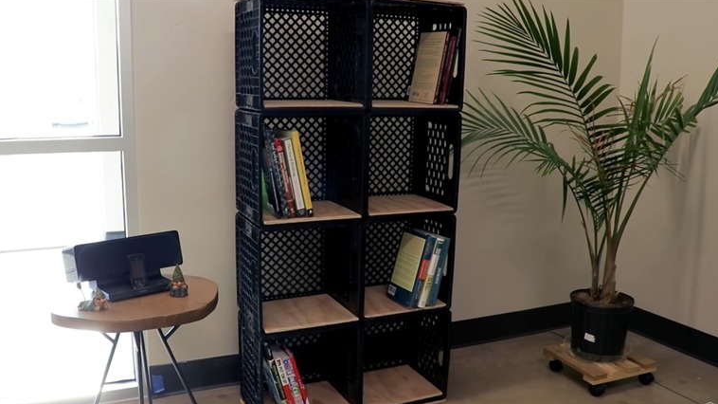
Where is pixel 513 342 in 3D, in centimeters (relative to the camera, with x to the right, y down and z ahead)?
(76, 69, 339)

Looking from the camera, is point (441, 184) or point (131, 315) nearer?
point (131, 315)

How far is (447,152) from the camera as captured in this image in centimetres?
274

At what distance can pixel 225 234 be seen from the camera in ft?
9.06

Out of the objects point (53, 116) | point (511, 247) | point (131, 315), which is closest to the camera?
point (131, 315)

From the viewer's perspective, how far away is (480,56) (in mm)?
3121

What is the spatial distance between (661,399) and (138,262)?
2.12 m

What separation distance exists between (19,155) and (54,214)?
0.26 metres

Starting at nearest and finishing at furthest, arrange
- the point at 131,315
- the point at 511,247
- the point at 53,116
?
1. the point at 131,315
2. the point at 53,116
3. the point at 511,247

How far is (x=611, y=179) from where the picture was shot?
283 cm

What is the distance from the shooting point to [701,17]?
3088mm

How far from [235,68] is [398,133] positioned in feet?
2.41

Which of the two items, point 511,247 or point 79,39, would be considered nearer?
point 79,39

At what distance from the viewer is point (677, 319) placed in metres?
3.29

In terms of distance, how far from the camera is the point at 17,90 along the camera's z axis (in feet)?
8.17

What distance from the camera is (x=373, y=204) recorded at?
8.83ft

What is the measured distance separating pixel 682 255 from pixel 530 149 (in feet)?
3.28

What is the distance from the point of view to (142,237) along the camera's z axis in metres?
2.27

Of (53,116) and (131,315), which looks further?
(53,116)

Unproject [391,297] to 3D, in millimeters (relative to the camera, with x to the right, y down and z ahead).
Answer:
(132, 383, 2790)

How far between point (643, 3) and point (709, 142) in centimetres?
77

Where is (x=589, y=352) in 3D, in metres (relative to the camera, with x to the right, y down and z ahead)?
(0.99, 0.64, 2.97)

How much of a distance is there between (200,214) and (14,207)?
0.66m
